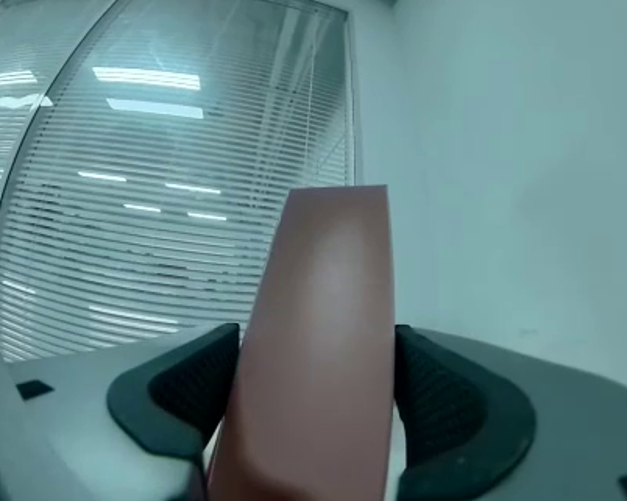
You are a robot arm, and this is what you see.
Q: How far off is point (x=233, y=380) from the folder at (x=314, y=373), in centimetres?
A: Straight-line distance, the folder at (x=314, y=373) to point (x=233, y=380): 3.3 cm.
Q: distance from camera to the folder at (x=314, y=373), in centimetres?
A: Judging by eye, the folder at (x=314, y=373) is 7.8 cm from the camera.
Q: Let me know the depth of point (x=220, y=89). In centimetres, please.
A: Judging by eye, point (x=220, y=89) is 62.5 cm from the camera.
